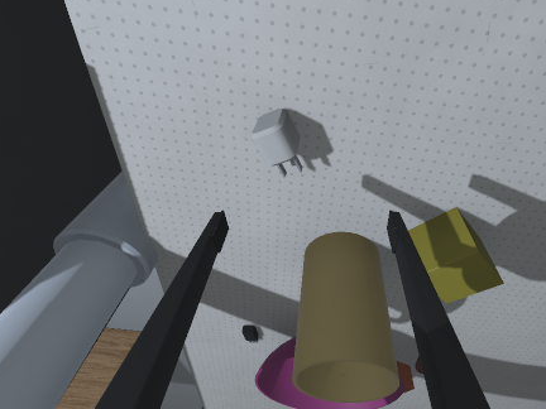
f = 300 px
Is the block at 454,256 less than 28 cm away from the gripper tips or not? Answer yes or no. yes
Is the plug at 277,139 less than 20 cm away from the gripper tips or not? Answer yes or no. yes
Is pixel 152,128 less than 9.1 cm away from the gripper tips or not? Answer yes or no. no
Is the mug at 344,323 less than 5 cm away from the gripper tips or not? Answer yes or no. no
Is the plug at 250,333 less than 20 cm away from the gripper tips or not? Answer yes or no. no
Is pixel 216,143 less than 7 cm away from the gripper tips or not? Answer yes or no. no
